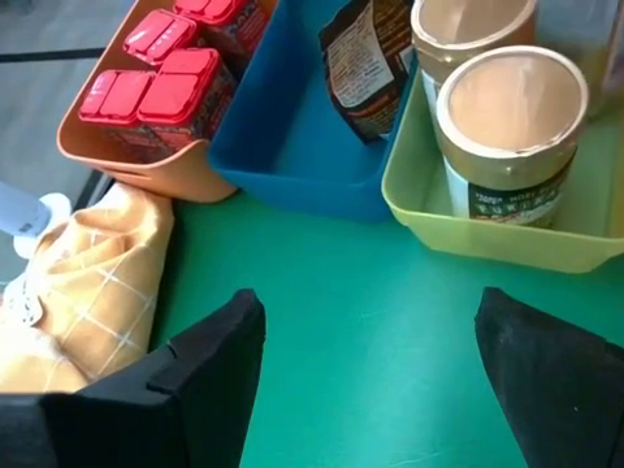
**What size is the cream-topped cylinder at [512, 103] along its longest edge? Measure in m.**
0.078 m

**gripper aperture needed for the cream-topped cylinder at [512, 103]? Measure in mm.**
55 mm

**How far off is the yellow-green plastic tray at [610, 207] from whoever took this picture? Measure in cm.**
24.8 cm

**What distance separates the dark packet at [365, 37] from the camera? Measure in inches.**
9.8 in

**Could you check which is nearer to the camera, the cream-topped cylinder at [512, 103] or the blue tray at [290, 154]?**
the cream-topped cylinder

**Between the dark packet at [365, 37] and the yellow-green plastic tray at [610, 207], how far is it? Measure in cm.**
17.7 cm

